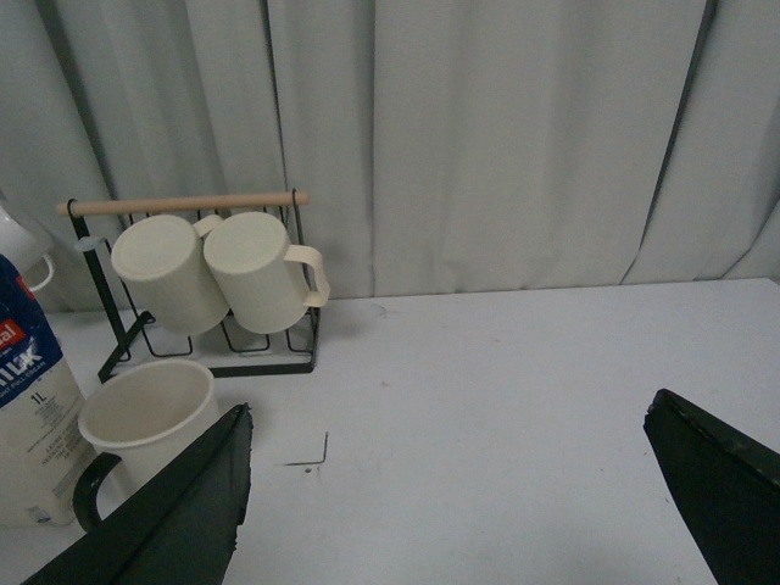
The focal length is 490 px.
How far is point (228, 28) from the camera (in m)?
0.437
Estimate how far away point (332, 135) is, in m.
0.508
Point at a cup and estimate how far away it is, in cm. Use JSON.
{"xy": [150, 411], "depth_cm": 40.9}
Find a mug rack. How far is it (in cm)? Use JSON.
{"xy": [263, 356], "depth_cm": 53.8}
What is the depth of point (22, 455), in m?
0.326
